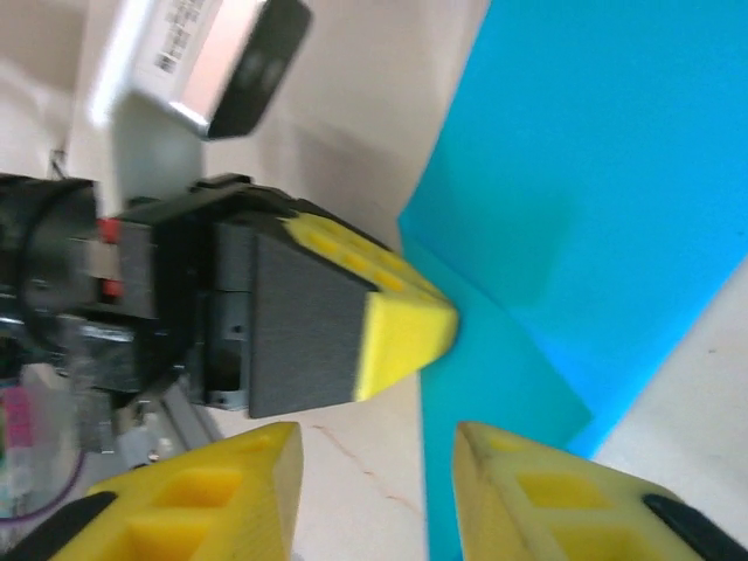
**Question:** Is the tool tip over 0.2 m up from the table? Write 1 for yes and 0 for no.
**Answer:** 0.

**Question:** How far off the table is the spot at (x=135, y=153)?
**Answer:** 0.088 m.

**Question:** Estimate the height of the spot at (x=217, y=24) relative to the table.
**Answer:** 0.081 m.

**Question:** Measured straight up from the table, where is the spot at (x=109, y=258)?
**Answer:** 0.099 m.

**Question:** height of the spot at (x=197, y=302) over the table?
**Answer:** 0.074 m.

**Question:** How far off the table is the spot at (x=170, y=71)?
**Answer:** 0.087 m.

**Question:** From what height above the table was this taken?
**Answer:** 0.135 m.

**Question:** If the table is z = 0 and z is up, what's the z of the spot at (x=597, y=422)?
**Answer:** 0.000 m.

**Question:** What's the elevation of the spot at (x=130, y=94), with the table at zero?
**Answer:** 0.093 m.

